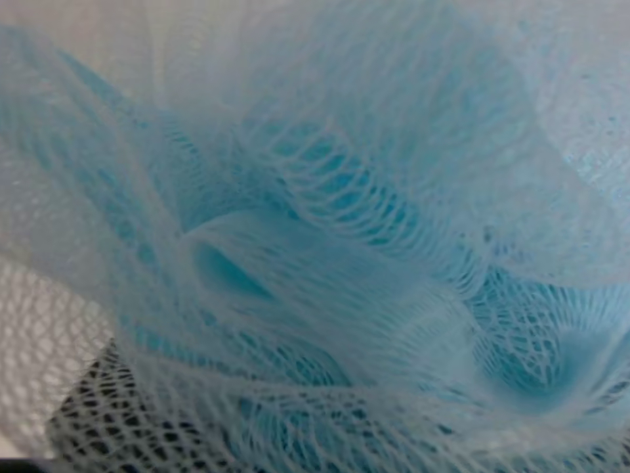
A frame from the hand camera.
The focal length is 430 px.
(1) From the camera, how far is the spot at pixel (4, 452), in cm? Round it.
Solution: ~15 cm.
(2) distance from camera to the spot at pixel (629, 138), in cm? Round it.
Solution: ~16 cm.
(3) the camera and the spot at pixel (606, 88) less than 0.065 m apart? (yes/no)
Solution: No.
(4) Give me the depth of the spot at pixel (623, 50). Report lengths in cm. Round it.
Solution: ~15 cm.
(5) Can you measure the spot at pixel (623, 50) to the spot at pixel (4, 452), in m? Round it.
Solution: ~0.26 m.
